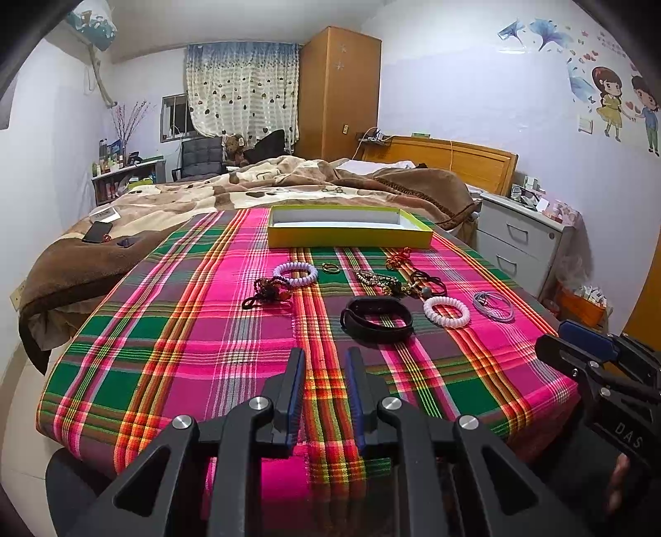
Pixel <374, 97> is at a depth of 6.2ft.
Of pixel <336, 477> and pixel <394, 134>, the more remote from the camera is pixel <394, 134>.
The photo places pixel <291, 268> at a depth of 1.1ft.
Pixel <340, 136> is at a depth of 6.6ft.
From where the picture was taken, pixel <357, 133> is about 6.7ft away.
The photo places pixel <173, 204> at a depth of 2.8ft.
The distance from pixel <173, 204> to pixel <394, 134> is 6.2ft.
